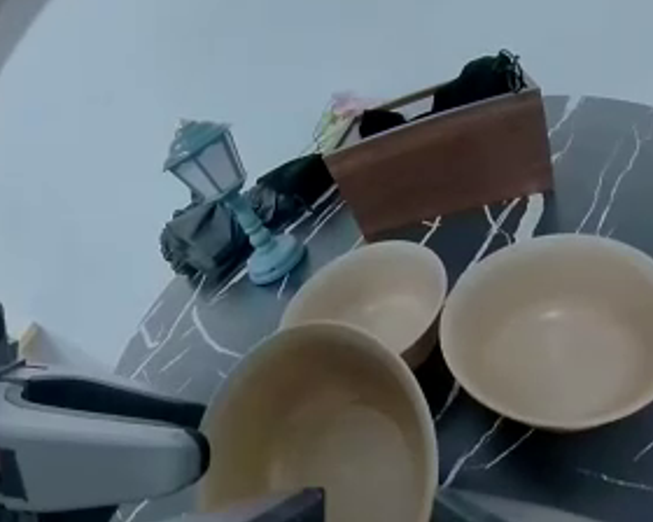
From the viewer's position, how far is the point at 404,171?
1.045 feet

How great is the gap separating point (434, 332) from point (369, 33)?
1.857 ft

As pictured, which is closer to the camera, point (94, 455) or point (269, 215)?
point (94, 455)

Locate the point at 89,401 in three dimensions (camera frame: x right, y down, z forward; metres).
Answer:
(-0.120, 0.065, 0.153)

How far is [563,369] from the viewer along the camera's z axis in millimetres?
153

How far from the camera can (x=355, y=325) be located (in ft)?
0.860

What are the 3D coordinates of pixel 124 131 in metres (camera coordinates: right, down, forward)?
(-0.447, -0.294, 0.739)

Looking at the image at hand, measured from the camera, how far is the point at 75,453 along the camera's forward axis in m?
0.097

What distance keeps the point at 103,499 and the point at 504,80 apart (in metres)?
0.380

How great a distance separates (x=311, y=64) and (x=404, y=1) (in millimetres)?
189

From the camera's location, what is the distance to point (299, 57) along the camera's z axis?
602mm

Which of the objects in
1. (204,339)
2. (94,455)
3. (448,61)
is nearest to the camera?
(94,455)

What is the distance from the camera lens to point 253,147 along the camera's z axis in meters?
0.718

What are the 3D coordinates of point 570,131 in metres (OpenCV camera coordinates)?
(0.280, -0.164, 0.353)

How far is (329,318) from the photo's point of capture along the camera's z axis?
0.263 m

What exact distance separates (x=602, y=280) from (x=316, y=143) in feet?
1.634

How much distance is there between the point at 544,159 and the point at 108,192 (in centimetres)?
93.4

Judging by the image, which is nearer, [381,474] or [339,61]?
[381,474]

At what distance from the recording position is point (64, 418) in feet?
0.350

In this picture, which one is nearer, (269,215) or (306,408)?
(306,408)

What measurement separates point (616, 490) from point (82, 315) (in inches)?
58.54

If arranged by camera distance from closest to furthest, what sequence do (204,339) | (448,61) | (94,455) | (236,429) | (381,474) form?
(94,455), (381,474), (236,429), (204,339), (448,61)

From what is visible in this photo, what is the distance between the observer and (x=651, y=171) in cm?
23.9
